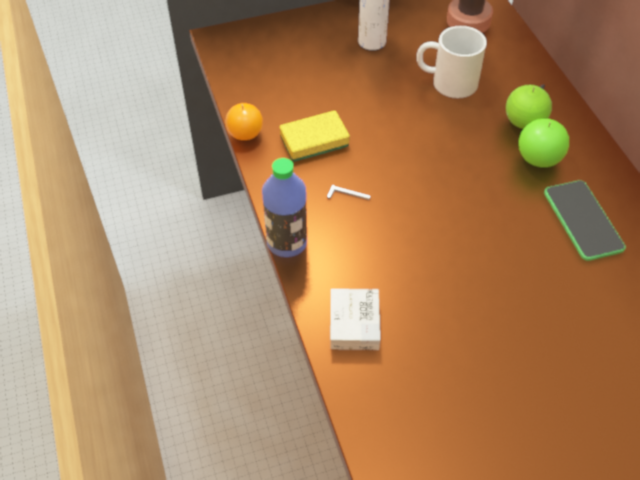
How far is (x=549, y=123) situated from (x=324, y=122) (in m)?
0.380

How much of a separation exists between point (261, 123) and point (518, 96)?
1.467 ft

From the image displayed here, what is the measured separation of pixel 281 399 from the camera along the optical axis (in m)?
2.017

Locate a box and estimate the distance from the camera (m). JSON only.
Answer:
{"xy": [355, 319], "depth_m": 1.187}

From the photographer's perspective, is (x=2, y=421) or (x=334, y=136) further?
(x=2, y=421)

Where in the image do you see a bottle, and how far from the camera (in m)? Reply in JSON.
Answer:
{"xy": [285, 210], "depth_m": 1.199}

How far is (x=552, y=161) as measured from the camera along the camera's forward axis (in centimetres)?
136.4

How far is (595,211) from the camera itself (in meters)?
1.333

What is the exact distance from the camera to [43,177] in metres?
1.059

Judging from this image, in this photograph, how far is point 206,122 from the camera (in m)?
2.176

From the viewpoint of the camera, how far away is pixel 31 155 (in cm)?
101.1

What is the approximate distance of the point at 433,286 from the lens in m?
1.255

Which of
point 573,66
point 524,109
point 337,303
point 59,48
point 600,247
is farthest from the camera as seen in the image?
point 59,48

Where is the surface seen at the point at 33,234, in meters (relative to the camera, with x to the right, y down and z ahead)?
(-0.327, -0.006, 0.936)

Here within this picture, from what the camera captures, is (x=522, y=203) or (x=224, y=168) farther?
(x=224, y=168)

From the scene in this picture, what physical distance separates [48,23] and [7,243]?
0.985 meters

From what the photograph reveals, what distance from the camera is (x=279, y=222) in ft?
4.012

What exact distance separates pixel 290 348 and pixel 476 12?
961mm

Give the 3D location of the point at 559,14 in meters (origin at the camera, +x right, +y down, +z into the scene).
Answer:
(0.493, -0.464, 1.687)
